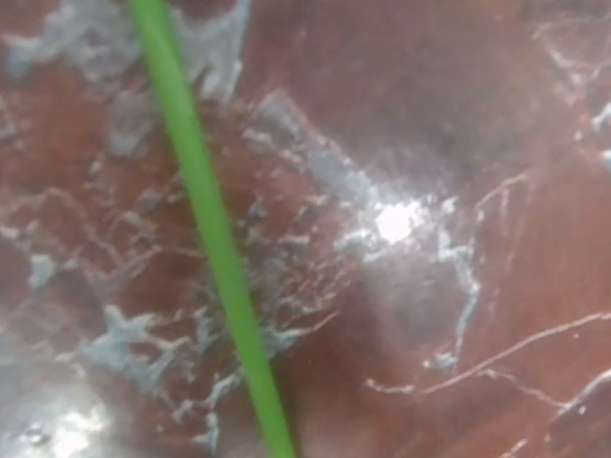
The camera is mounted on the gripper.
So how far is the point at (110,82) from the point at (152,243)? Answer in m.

0.023 meters

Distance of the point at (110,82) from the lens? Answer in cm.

8.1 centimeters

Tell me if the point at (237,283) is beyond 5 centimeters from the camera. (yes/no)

yes

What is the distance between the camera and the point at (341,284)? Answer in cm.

9.6 centimeters

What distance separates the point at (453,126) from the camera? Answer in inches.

3.6 inches

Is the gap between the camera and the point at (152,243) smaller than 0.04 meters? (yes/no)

no

